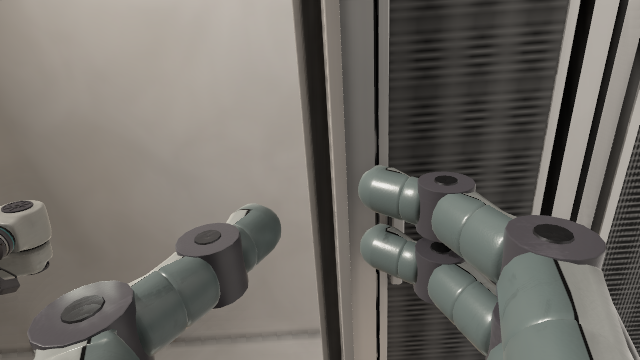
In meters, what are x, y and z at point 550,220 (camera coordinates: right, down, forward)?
(0.051, 0.009, 0.077)

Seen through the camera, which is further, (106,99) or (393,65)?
(106,99)

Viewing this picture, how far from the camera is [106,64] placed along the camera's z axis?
4.149 feet

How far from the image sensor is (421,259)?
4.27 inches

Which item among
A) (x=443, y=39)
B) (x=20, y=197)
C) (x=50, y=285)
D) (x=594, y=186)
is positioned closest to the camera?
(x=443, y=39)

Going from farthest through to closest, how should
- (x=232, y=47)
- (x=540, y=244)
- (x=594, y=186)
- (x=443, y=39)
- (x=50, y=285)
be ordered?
(x=50, y=285) → (x=232, y=47) → (x=594, y=186) → (x=443, y=39) → (x=540, y=244)

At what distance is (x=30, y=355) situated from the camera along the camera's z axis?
175.1cm

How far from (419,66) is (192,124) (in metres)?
1.296

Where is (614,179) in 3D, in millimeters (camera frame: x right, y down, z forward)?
(170, 0, 204)

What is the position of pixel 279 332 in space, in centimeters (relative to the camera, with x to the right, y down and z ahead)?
(-20.2, 75.9, 175.6)

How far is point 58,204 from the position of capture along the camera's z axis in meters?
1.470

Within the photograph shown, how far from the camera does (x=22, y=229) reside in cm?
61.8

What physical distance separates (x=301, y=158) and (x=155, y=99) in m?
0.588

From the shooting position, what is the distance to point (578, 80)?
0.190 m

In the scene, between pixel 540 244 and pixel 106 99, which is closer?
pixel 540 244

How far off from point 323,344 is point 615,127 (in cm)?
22.7

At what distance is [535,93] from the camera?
0.629 feet

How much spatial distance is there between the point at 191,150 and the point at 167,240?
441 mm

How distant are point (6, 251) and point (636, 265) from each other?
817 millimetres

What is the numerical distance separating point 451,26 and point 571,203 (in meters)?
0.133

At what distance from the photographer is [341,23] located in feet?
0.578

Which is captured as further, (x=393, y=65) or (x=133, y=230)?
(x=133, y=230)

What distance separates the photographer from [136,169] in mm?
1417
